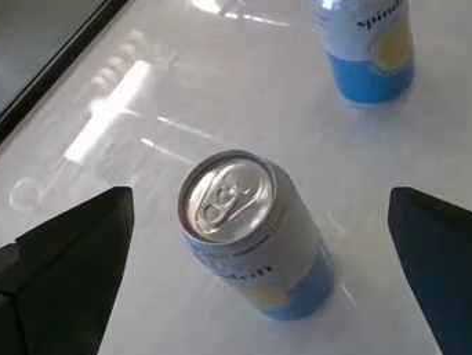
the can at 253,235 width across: 0.06 m.
